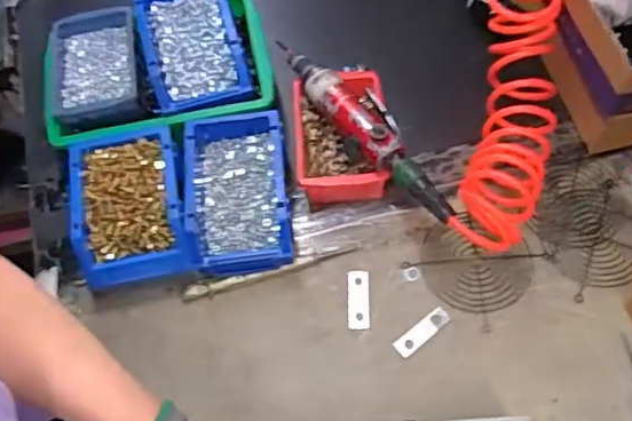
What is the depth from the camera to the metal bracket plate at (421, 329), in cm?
63.3
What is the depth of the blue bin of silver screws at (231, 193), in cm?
67.2
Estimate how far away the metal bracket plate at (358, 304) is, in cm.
65.2
